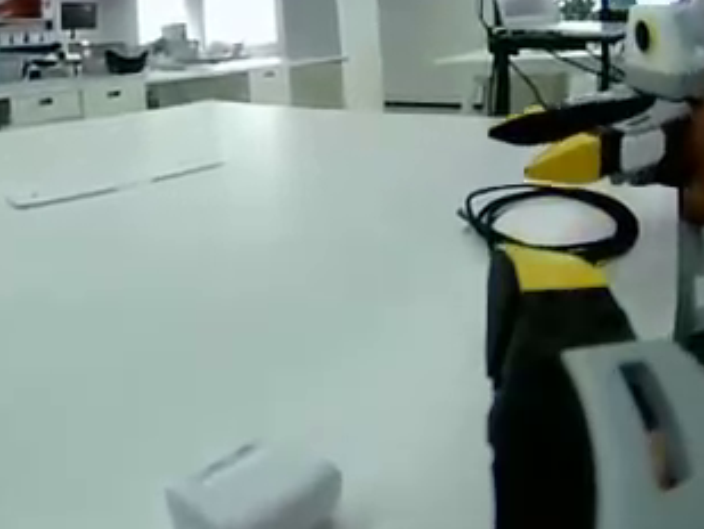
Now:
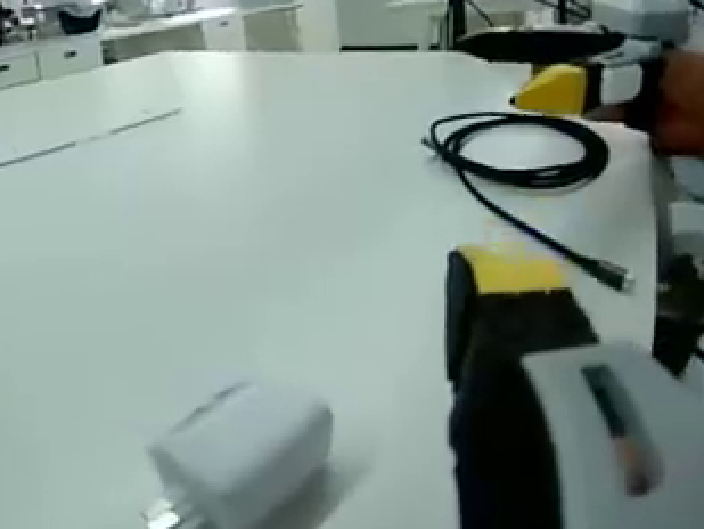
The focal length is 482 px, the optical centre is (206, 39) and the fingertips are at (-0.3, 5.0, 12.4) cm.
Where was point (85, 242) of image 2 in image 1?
[116, 291]
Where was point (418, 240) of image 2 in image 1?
[445, 312]
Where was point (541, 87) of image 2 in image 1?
[564, 155]
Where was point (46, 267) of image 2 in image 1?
[73, 311]
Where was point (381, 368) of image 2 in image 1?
[395, 433]
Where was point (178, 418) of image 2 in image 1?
[195, 470]
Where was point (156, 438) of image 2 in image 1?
[172, 483]
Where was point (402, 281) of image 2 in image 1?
[425, 352]
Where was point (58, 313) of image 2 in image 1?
[82, 357]
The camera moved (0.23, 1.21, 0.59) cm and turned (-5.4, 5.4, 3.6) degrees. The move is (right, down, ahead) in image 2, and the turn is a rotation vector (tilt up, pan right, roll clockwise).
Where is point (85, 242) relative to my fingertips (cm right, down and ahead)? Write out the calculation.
Match in image 1: (116, 291)
Lens distortion: too large to triangulate
Depth by eye ≈ 30.8 cm
Right of the camera ≈ -8.5 cm
Down from the camera ≈ 14.2 cm
From the fingertips = (right, down, depth) - fingertips = (-8.5, 14.2, 30.8) - (-0.3, 5.0, 12.4) = (-8.2, 9.2, 18.4) cm
Between the fingers? no
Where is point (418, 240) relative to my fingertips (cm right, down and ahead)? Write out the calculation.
Match in image 1: (445, 312)
Lens distortion: too large to triangulate
Depth by eye ≈ 24.9 cm
Right of the camera ≈ 12.6 cm
Down from the camera ≈ 11.9 cm
From the fingertips = (right, down, depth) - fingertips = (12.6, 11.9, 24.9) - (-0.3, 5.0, 12.4) = (12.9, 6.9, 12.5) cm
Between the fingers? no
